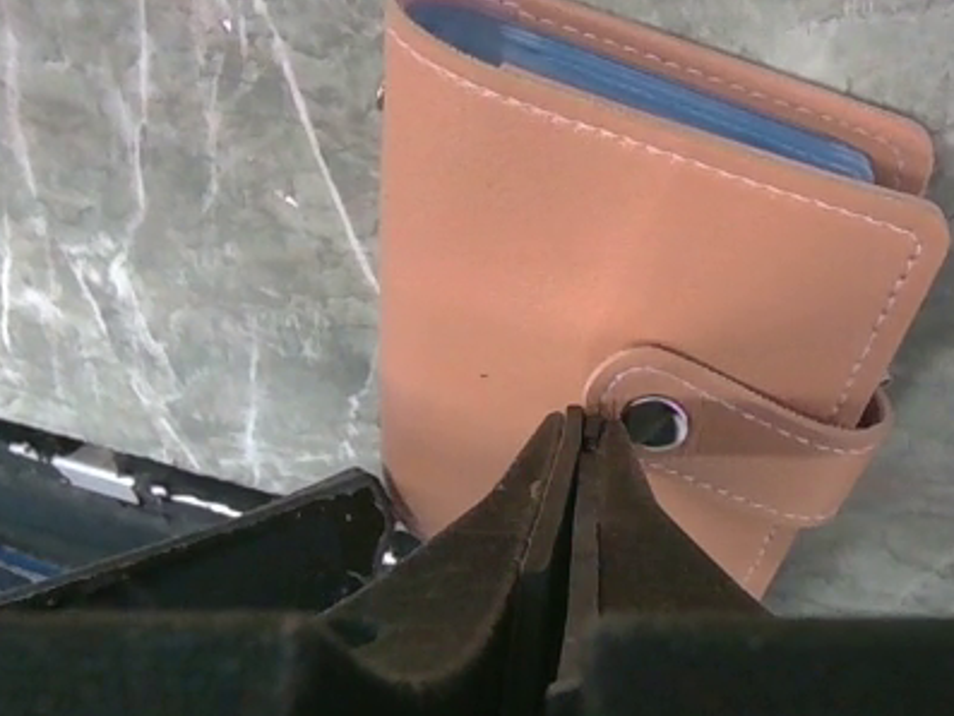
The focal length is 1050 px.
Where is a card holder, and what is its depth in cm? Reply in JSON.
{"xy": [616, 243], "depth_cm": 13.8}
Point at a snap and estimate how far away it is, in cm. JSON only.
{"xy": [657, 424], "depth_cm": 15.0}
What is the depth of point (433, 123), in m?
0.137
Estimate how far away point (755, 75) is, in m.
0.134
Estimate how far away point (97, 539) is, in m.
0.310
